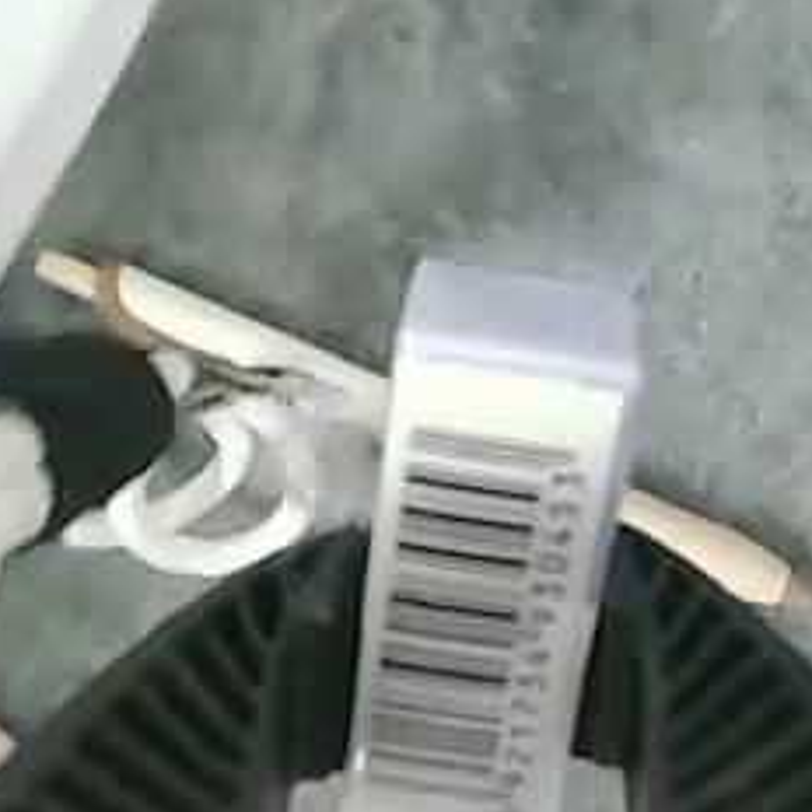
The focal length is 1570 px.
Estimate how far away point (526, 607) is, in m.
0.117
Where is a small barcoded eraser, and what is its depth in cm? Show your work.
Location: (509, 407)
Edge pixels: (358, 655), (580, 683)
Size in pixels = sqrt((580 - 358)^2 + (683 - 655)^2) = 224 px
Physical size: about 1.7 cm
Depth = focal length * physical size / size in pixels = 1570 * 1.7 / 224 = 11.9 cm
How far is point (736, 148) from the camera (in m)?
0.271
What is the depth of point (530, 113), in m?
0.273
